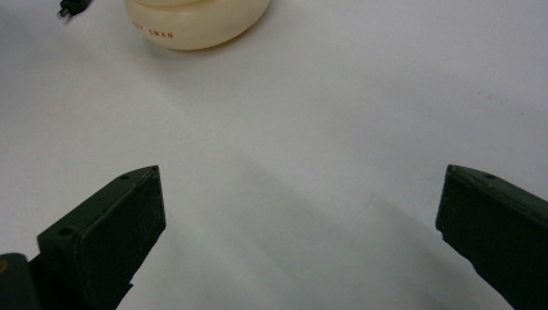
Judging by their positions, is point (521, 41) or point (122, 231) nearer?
point (122, 231)

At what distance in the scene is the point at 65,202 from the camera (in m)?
0.15

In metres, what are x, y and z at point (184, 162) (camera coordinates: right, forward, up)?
(-0.047, 0.148, -0.004)

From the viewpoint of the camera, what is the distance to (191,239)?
0.13 meters

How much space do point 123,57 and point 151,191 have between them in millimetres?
160

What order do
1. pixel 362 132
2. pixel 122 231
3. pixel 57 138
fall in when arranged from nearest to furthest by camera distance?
pixel 122 231 → pixel 362 132 → pixel 57 138

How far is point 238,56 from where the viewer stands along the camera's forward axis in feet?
0.60

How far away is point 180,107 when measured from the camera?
6.59 inches

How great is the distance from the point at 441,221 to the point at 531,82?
11.7 centimetres

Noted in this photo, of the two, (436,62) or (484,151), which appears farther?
(436,62)

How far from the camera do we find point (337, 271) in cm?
11.1

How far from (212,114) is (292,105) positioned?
46 millimetres

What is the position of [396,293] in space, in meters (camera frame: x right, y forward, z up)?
(0.046, 0.104, -0.052)

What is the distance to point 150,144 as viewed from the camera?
0.517 ft

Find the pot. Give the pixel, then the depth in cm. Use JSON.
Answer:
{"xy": [194, 22], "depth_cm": 16.3}

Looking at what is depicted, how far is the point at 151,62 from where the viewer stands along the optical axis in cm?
19.3

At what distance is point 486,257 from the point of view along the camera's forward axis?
0.07 meters

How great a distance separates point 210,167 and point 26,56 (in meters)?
0.20
